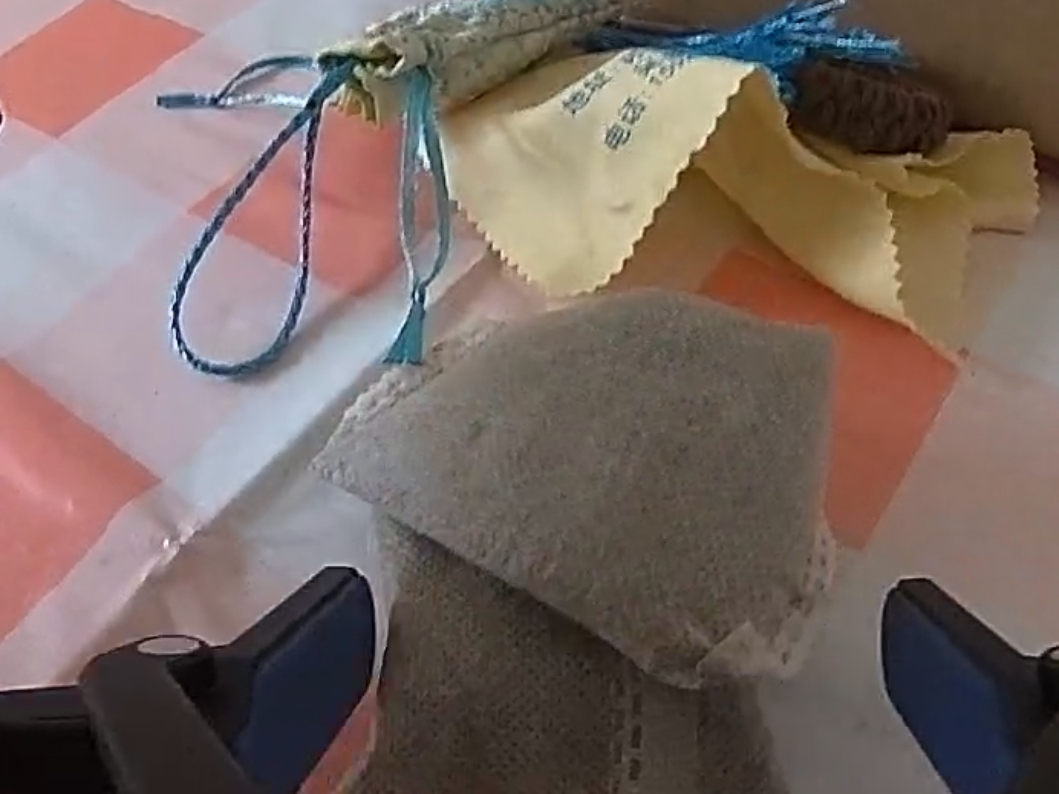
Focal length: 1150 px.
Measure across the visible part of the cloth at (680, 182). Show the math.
Physical span ≈ 12.9 cm
Endpoints: (446, 152), (1026, 227)
Span in the image = √((1026 - 446)² + (227 - 152)²) = 585 px
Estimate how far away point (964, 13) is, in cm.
24.0
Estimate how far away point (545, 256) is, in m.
0.225
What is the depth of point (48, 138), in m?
0.266
